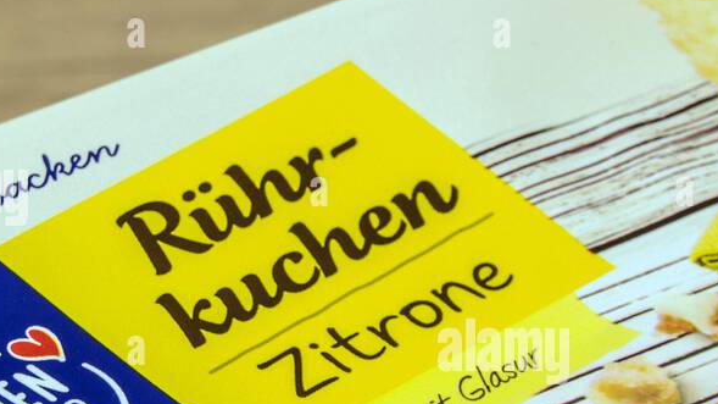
Query: Find the depth of the surface at column 260, row 76.
Result: 38.9 cm.
Query: In this picture, how far from the camera is the yellow label at column 299, row 259?
Result: 36.4 cm.
Query: what depth is the surface at column 683, row 143 at
Result: 37.9 cm.
Query: Is the surface at column 21, row 54 nearer to the point the photo was taken from than the surface at column 312, row 161? Yes or no?
Result: No.
Query: how far the yellow label at column 299, row 259 from the surface at column 683, row 143
Result: 6.6 cm.
